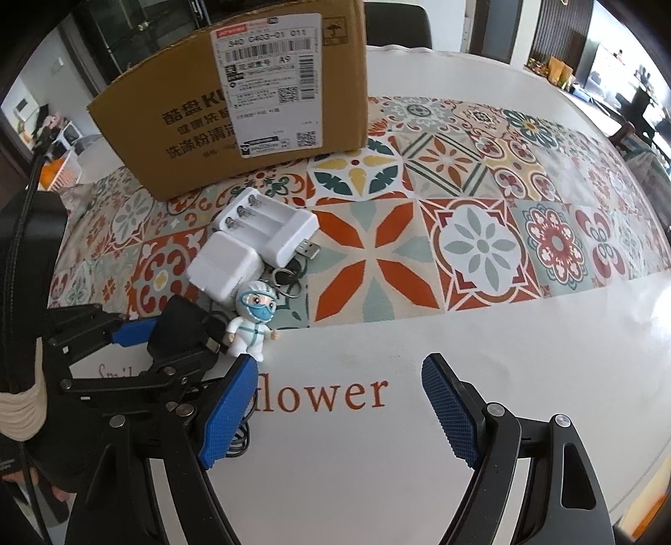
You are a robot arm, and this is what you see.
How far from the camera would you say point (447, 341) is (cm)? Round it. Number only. 16
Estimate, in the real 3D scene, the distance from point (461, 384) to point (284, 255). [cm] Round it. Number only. 14
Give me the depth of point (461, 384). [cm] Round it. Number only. 9
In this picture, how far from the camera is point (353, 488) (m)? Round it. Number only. 0.13
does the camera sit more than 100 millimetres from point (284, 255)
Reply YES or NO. YES
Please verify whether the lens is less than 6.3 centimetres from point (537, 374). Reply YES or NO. NO
